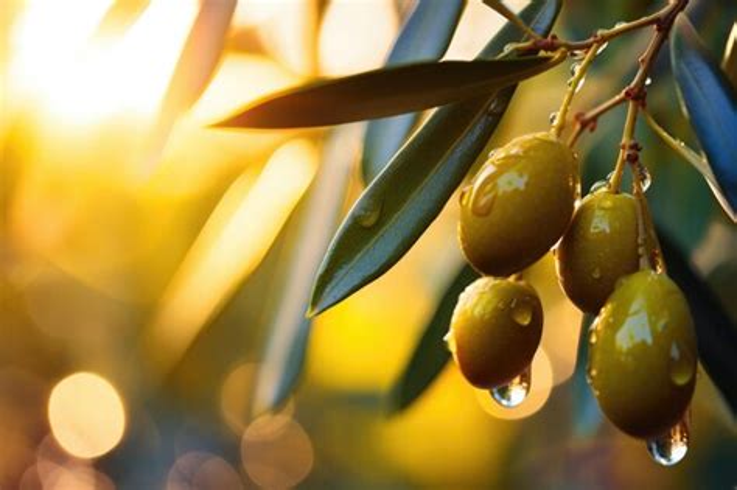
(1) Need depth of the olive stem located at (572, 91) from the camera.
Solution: 10.9 in.
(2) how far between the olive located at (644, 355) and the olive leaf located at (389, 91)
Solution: 2.1 in.
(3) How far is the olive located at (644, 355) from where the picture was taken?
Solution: 10.1 in.
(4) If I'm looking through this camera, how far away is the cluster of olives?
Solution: 10.5 in.
